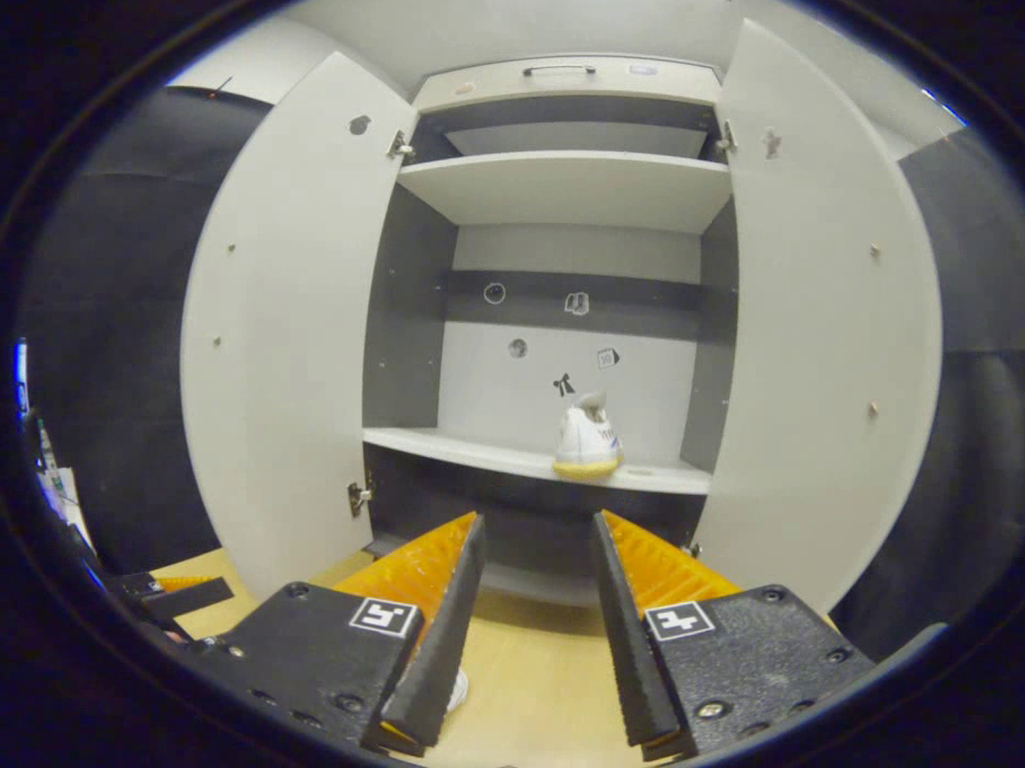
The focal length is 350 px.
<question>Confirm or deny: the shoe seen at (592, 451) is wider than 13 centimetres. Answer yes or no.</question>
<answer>No.</answer>
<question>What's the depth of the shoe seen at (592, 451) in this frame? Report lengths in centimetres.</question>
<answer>~37.6 centimetres.</answer>
